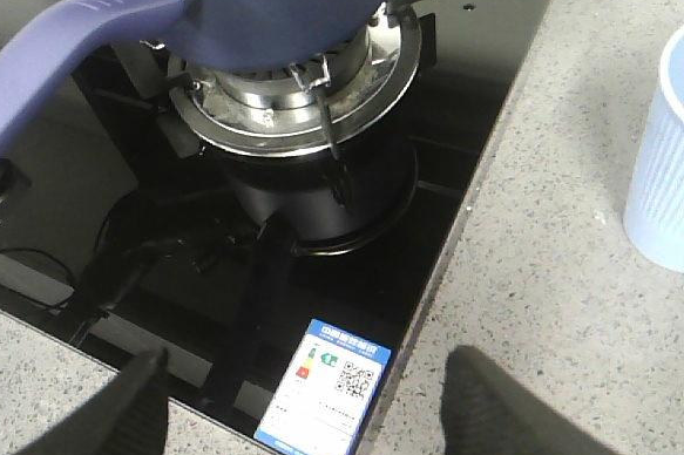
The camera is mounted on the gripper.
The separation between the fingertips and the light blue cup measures 220 mm.
